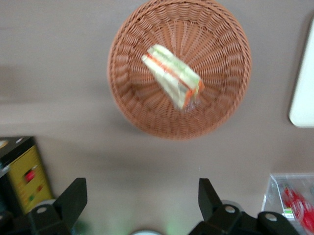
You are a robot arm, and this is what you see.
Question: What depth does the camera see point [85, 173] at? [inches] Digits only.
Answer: 21.7

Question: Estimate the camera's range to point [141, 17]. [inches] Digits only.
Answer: 14.2

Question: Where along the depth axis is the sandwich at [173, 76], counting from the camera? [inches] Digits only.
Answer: 13.5

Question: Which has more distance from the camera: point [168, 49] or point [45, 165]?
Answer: point [45, 165]

